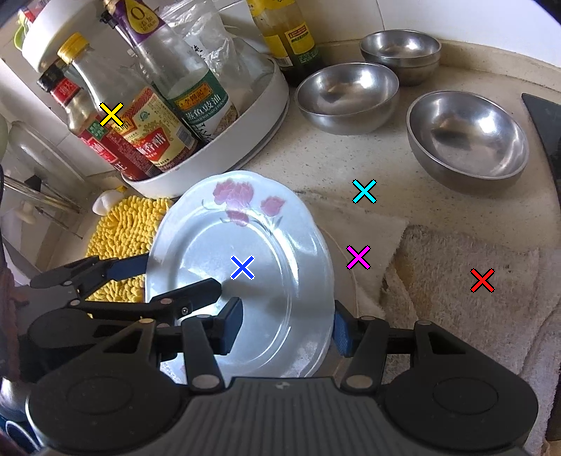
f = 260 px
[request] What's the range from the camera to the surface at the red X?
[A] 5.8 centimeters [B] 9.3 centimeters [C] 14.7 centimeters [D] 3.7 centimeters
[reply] [C] 14.7 centimeters
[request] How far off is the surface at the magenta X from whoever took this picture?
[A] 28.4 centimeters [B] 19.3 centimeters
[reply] [B] 19.3 centimeters
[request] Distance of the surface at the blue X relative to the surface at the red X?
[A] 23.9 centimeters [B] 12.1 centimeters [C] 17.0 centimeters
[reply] [C] 17.0 centimeters
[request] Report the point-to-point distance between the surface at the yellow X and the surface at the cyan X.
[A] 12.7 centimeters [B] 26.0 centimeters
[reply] [B] 26.0 centimeters
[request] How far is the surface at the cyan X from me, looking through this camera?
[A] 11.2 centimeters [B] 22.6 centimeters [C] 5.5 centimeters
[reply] [B] 22.6 centimeters
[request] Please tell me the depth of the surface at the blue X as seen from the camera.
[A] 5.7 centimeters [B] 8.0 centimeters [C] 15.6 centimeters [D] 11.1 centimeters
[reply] [C] 15.6 centimeters
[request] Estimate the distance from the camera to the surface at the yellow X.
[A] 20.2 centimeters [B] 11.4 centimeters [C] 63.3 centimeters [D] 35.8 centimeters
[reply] [A] 20.2 centimeters
